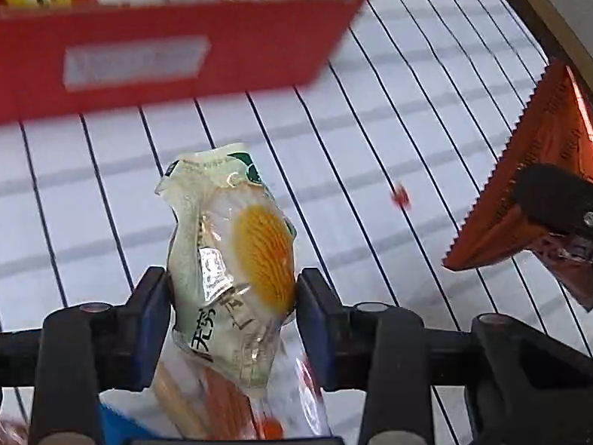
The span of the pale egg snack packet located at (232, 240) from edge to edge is 3.1 centimeters.
